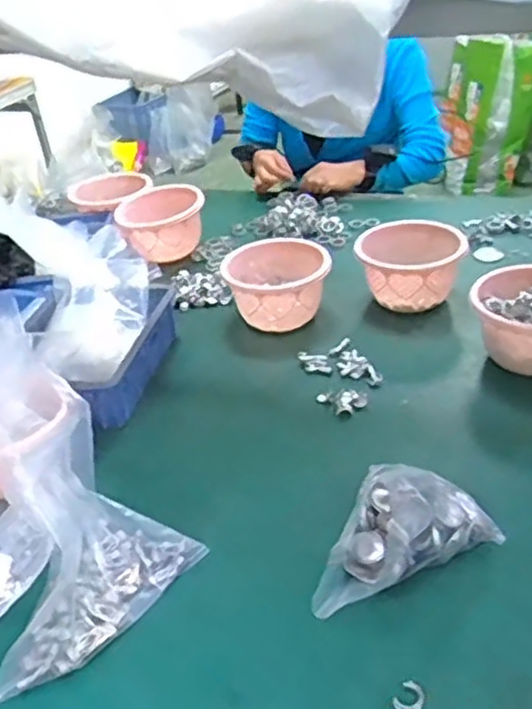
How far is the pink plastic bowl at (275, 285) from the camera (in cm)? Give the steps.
Endpoints: (219, 269), (331, 269)
Actual size: about 16.2 cm
Size in pixels = 331 - 219 = 112 px
Focal length: about 720 px
Distance from the camera = focal length * actual size / size in pixels = 720 * 16.2 / 112 = 104.1 cm
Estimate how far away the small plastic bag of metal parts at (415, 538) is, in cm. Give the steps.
Endpoints: (311, 612), (501, 531)
Actual size: about 18.3 cm
Size in pixels = sqrt((501 - 311)^2 + (612 - 531)^2) = 207 px
Distance from the camera = focal length * actual size / size in pixels = 720 * 18.3 / 207 = 63.7 cm
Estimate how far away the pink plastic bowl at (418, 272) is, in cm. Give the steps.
Endpoints: (353, 250), (468, 250)
Actual size: about 16.8 cm
Size in pixels = 468 - 353 = 115 px
Distance from the camera = focal length * actual size / size in pixels = 720 * 16.8 / 115 = 105.2 cm
